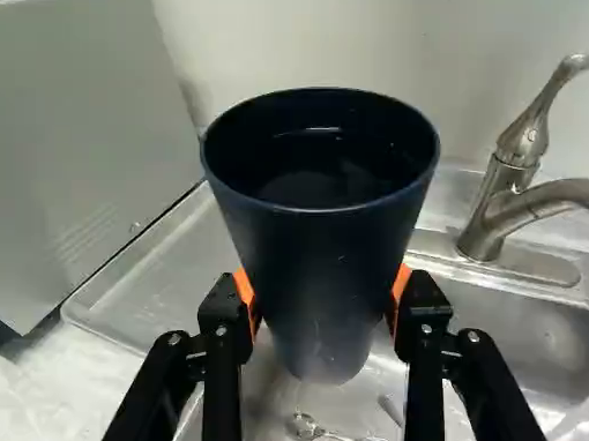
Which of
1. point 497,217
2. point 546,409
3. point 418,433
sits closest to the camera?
point 418,433

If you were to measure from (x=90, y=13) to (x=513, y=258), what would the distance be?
2.005 ft

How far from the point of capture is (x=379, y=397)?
0.448 metres

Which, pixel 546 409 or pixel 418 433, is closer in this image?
pixel 418 433

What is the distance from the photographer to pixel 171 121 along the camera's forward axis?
449 mm

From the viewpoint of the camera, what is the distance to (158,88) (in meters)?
0.415

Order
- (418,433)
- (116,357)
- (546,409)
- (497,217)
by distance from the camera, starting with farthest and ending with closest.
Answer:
(546,409) > (116,357) > (497,217) > (418,433)

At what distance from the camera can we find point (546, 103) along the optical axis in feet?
0.766

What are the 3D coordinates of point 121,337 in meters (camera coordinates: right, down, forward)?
(-0.199, 0.136, 0.344)

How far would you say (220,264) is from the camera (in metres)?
0.417

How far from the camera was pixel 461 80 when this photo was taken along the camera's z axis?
13.51 inches

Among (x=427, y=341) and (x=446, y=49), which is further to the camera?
(x=446, y=49)

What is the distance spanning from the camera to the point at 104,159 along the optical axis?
1.212 feet

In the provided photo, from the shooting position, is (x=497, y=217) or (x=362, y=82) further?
(x=362, y=82)

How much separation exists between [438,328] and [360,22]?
1.272 ft

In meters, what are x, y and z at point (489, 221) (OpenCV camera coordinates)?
(0.238, 0.001, 0.314)

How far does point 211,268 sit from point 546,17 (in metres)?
0.526

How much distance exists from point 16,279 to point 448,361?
40.8 centimetres

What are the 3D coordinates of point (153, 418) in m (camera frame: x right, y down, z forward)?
(-0.047, 0.067, 0.100)

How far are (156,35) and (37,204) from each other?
26.6 cm

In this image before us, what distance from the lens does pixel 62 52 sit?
300 mm

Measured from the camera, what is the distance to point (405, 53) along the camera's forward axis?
13.74 inches

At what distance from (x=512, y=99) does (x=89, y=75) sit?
0.526 metres
